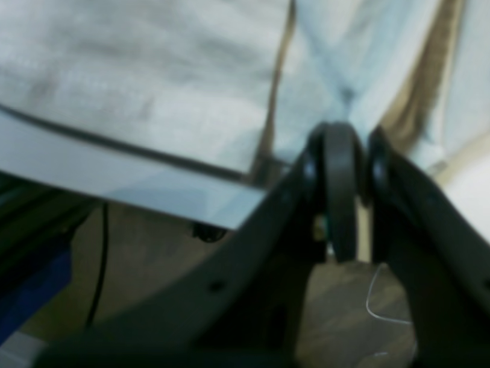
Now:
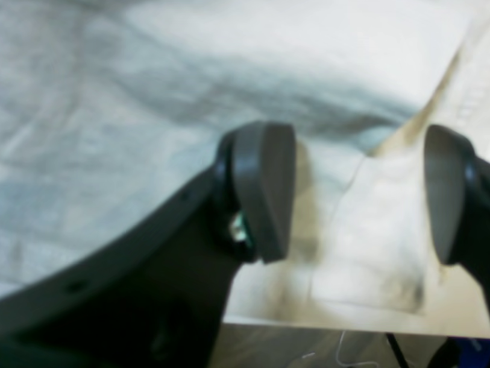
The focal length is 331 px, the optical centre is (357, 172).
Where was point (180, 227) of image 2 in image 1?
on the gripper
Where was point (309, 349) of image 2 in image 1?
[381, 347]
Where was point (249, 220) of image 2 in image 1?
on the gripper
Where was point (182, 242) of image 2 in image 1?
on the gripper
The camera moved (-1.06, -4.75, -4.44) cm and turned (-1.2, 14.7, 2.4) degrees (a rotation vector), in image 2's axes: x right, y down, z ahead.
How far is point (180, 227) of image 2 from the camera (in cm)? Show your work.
Match in image 1: it moves with the camera, so can't triangulate
Depth ≈ 6.8 cm
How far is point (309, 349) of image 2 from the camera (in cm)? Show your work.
Match in image 1: (381, 347)
Lens distortion: small
With the camera's turn undone = (381, 347) rotated by (1.2, -14.7, -2.4) degrees = (303, 341)
Shift in y = 341 - 349 = -8 px, too small to triangulate
Depth ≈ 115.1 cm
